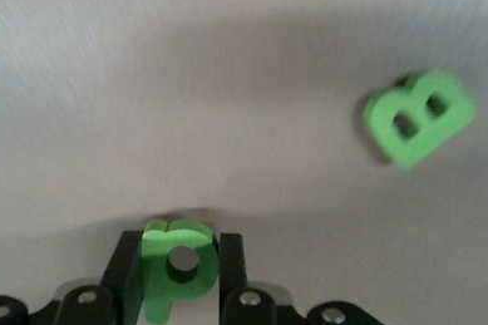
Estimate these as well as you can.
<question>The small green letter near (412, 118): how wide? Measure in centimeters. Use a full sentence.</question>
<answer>Side to side, the width of the small green letter near (412, 118) is about 3.3 centimeters.</answer>
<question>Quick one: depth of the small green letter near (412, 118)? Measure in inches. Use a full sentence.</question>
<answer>From where the picture was taken, the small green letter near (412, 118) is about 6.3 inches away.</answer>
